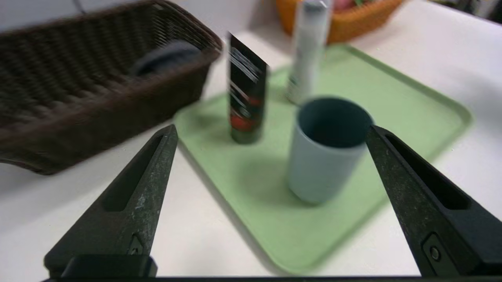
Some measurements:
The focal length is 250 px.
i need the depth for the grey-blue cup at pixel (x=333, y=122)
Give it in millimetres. ~264 millimetres.
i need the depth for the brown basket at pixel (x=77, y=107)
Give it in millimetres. ~240 millimetres.
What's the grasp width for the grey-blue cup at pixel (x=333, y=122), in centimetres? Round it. ~6 centimetres.
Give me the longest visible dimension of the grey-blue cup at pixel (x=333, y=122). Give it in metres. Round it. ~0.12 metres.
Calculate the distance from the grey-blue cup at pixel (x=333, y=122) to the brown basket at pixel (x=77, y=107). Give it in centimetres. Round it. ~25 centimetres.
